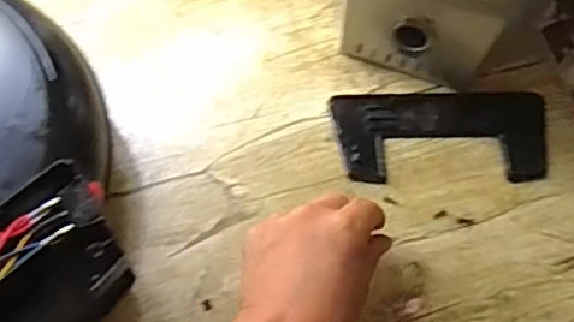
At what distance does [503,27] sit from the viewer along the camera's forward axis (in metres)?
0.545

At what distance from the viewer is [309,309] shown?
0.420m

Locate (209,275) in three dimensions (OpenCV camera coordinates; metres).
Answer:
(-0.059, 0.088, 0.532)

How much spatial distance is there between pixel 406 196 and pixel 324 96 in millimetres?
111

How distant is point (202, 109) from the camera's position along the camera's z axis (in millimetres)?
590

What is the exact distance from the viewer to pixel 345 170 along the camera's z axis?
57.0 centimetres

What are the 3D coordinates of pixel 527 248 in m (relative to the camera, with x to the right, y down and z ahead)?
(0.186, 0.068, 0.550)

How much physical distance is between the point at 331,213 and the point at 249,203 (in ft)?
0.429

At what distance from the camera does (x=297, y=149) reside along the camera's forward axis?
0.578m

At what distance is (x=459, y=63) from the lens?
22.75 inches

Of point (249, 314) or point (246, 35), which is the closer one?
point (249, 314)

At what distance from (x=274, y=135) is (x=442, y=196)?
0.145 metres

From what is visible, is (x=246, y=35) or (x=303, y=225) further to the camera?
(x=246, y=35)

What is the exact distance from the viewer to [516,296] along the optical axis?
0.533 m

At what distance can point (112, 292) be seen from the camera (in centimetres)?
50.0

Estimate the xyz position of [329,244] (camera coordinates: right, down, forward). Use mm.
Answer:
(26, 51, 429)

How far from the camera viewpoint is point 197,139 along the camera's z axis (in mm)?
578

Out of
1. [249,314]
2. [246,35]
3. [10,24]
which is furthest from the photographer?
[246,35]

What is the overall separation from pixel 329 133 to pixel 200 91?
0.383ft

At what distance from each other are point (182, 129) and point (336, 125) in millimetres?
129

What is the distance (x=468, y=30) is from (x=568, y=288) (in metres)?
0.212

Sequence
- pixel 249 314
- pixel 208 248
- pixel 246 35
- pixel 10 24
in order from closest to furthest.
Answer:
pixel 249 314 < pixel 10 24 < pixel 208 248 < pixel 246 35

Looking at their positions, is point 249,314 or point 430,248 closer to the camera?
point 249,314
